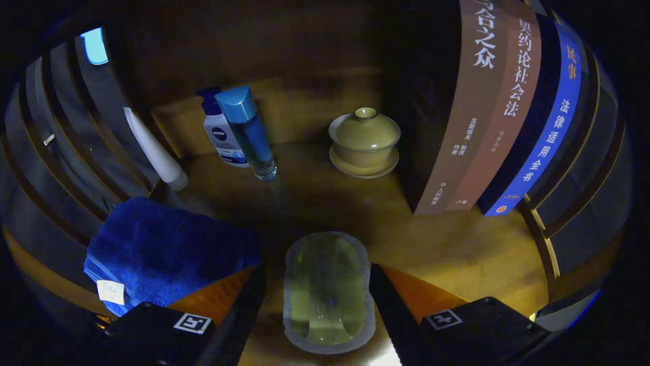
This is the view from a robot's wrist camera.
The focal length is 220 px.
Find the distance between point x=179, y=236 and point x=207, y=236. In centimeters, please. Number only.
2.9

What distance separates point x=361, y=266 from point x=418, y=138, in centimeters? Number only.
14.3

Give me the range from the camera to point x=170, y=264. In centimeters, please. Number only.
13.7

How far into the scene is point x=487, y=122, counting from the camera, in centimeters? Number only.
12.2

Give me the depth of point x=291, y=54. In centimeters, please. Number only.
22.5

Is point x=361, y=266 located more distant from the camera compared to point x=418, y=138? Answer yes or no.
no

